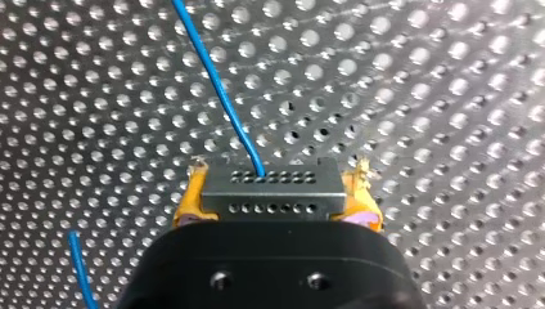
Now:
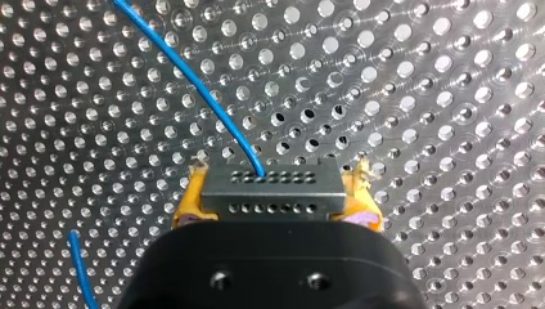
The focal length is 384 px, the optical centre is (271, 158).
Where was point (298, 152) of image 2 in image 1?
[309, 141]
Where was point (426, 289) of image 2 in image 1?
[435, 278]
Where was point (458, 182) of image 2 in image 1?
[468, 171]
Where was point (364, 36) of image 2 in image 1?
[378, 22]
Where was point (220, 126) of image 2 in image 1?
[227, 116]
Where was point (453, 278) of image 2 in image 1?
[462, 268]
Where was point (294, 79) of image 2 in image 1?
[306, 66]
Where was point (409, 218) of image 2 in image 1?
[420, 207]
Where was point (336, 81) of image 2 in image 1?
[348, 69]
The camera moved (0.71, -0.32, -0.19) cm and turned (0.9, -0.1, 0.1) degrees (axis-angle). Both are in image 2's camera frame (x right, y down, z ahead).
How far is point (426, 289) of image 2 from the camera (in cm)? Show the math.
Same point in image 1: (435, 278)
Lens distortion: small
Without the rotation = (435, 278) rotated by (-0.9, 0.1, -0.1) degrees = (437, 284)
Disparity in x = 437 − 426 = 11 px
Pixels from centre = 437 − 271 = 166 px
Depth = (focal length × move right − pixels from centre × move ahead) ÷ disparity = (384 × 0.71 − 166 × (-0.19)) ÷ 11 = (272.64 − (-31.54)) ÷ 11 = 304.18 ÷ 11 = 27.7 cm
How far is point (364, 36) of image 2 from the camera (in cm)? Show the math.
Same point in image 1: (378, 22)
Lens distortion: small
Without the rotation = (378, 22) rotated by (-0.9, 0.1, -0.1) degrees = (378, 29)
Disparity in x = 378 − 364 = 14 px
Pixels from centre = 378 − 271 = 107 px
Depth = (focal length × move right − pixels from centre × move ahead) ÷ disparity = (384 × 0.71 − 107 × (-0.19)) ÷ 14 = (272.64 − (-20.33)) ÷ 14 = 292.97 ÷ 14 = 20.9 cm
